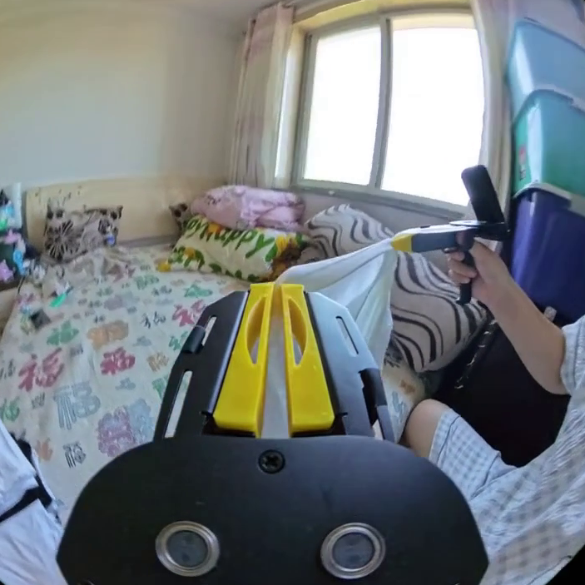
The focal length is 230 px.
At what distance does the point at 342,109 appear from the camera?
5.494ft

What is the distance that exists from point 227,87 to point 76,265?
248.6 centimetres

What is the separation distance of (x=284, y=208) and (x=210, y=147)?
143.2cm

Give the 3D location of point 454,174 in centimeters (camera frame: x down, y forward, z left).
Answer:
(-78.7, 126.9, -113.3)

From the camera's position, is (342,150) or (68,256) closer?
(68,256)

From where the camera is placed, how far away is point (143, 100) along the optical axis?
59.11 inches

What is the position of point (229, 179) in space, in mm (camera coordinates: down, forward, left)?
(-1253, 2355, 694)

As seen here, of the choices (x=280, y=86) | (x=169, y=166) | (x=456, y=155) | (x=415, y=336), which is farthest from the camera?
(x=169, y=166)

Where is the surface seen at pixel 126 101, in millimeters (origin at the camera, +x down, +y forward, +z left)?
(-1810, 1387, 1566)

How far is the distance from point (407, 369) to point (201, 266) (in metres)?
1.436

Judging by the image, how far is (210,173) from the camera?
7.974 ft

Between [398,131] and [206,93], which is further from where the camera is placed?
[206,93]

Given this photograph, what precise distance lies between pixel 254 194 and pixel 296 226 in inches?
16.54

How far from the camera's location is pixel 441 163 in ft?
4.288

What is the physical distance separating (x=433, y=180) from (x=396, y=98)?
729 millimetres

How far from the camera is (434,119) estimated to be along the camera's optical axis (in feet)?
3.985

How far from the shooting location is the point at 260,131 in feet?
6.323

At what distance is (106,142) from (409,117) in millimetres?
2648

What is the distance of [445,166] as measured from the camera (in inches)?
50.99

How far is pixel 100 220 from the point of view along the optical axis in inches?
59.75

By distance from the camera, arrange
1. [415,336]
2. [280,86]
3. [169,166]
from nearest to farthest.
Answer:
[415,336] → [280,86] → [169,166]

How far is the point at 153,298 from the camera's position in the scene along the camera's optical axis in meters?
1.189
